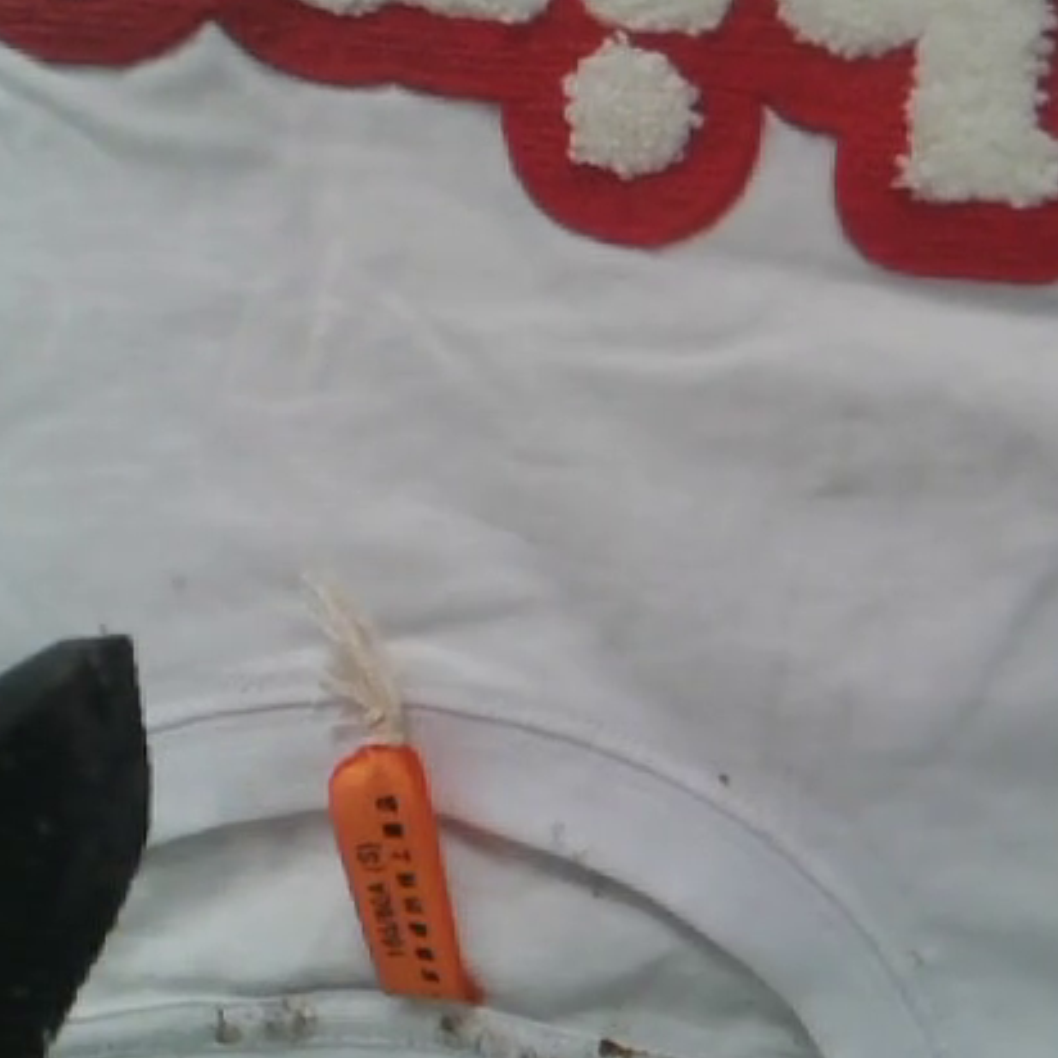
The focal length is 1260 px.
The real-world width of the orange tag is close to 1.4 centimeters.
